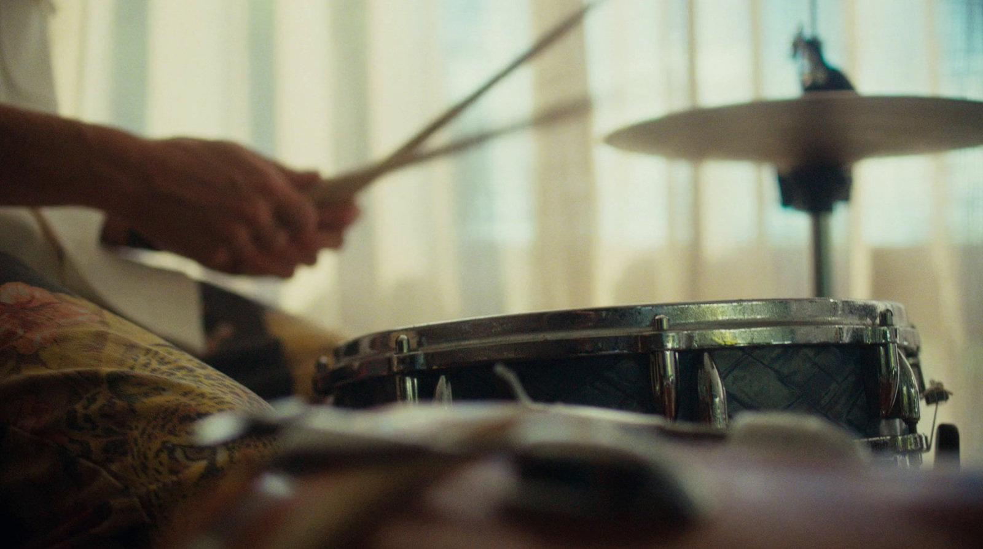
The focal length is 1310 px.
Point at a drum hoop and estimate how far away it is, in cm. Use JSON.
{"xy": [609, 344], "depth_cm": 69.0}
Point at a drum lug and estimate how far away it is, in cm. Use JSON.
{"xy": [888, 367], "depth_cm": 73.3}
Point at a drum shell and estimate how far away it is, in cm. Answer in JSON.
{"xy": [628, 349], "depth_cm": 68.9}
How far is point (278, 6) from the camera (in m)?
1.56
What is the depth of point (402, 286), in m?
1.52
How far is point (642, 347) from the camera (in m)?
0.69
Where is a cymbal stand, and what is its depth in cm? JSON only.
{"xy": [819, 209], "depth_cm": 121.7}
